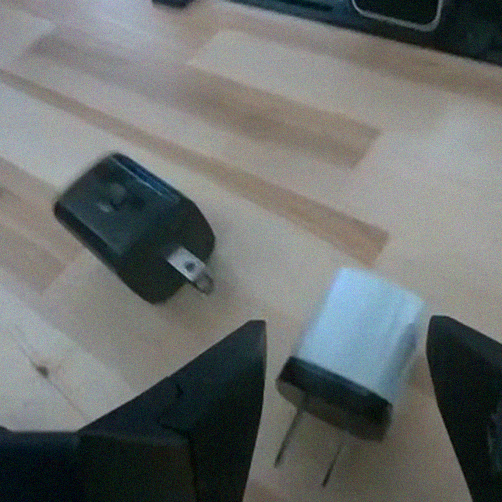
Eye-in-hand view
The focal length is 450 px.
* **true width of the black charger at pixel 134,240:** 1.2 inches
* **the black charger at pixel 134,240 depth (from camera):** 5.2 inches
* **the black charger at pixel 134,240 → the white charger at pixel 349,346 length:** 2.8 inches
